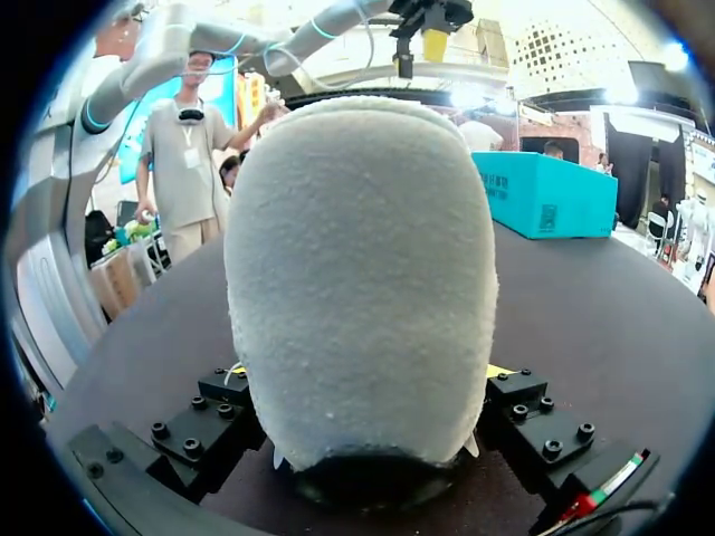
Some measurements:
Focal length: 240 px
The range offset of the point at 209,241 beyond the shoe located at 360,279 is 0.410 meters.
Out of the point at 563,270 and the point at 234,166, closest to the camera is the point at 563,270.
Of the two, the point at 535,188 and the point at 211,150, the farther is the point at 211,150.
